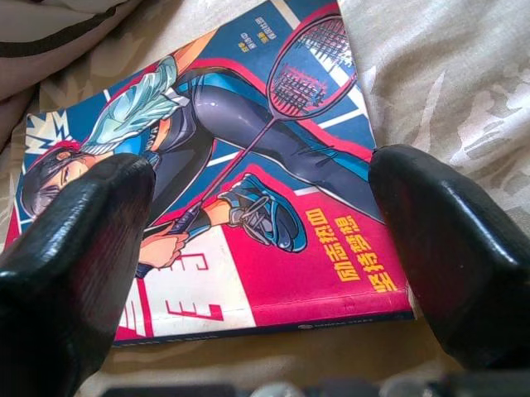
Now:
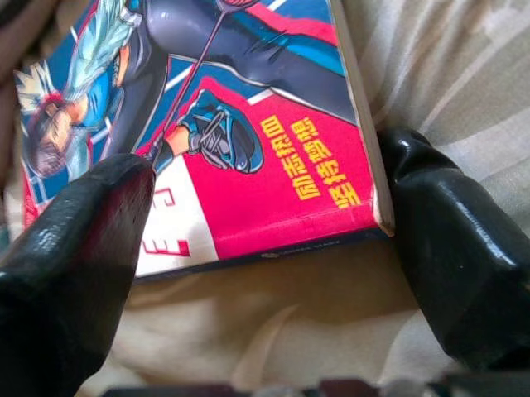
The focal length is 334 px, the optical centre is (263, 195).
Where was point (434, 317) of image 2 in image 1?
on the gripper
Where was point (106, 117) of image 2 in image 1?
hidden
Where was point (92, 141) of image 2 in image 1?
hidden
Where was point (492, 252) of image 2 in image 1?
on the gripper
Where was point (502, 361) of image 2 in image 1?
on the gripper
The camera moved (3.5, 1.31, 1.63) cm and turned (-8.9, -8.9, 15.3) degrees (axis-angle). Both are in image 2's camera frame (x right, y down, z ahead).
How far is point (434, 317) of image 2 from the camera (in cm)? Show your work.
Same point in image 1: it moves with the camera, so can't triangulate
Estimated depth ≈ 7.2 cm
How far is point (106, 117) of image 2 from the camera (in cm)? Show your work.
Same point in image 1: hidden, so can't triangulate
Estimated depth ≈ 16.7 cm
